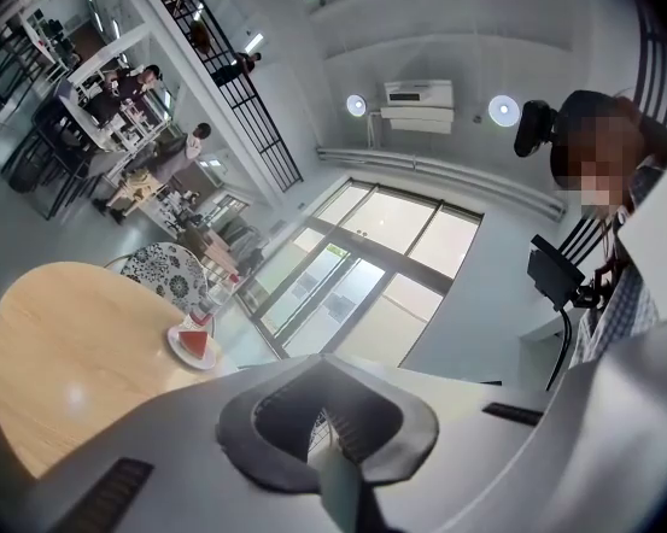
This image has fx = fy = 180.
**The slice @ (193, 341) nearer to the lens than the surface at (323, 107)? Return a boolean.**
true

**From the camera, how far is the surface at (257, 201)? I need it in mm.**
4793 mm

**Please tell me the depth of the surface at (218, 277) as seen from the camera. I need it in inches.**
111.2 in

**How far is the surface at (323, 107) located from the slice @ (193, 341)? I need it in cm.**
545.9 cm

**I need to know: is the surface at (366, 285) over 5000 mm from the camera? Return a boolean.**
false

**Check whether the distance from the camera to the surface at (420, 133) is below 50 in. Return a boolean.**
false

